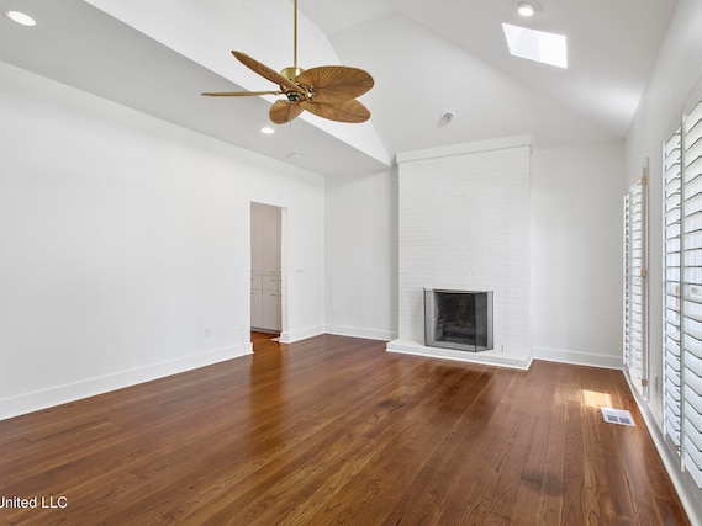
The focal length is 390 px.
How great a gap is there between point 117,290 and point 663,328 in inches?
181

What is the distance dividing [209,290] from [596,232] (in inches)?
196

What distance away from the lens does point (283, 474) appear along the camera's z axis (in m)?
2.39

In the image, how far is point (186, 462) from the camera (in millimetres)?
2550

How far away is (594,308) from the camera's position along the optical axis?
501cm

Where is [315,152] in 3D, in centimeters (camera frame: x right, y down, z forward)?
(-50, -155, 549)

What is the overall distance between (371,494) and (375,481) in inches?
5.5

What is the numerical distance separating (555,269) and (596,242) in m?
0.58

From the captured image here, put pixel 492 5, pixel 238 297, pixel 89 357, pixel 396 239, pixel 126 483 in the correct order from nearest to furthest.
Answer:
pixel 126 483 → pixel 492 5 → pixel 89 357 → pixel 238 297 → pixel 396 239

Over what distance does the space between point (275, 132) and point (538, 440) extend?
4.08 m

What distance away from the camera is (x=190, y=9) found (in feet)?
10.0

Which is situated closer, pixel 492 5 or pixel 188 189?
pixel 492 5

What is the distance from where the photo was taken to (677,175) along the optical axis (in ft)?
7.12

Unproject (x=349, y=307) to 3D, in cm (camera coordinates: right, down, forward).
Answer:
(-2, 78, 688)

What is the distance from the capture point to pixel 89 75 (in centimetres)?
335

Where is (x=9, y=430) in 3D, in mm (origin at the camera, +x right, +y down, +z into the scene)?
(-2597, 1275, 2997)

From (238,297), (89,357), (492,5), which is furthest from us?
(238,297)

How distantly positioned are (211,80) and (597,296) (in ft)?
16.5

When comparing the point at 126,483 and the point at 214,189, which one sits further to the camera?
the point at 214,189

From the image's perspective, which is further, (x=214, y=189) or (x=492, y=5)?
(x=214, y=189)

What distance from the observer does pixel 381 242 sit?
6591 mm

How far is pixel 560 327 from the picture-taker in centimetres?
521

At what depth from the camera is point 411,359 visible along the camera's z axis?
17.4 feet
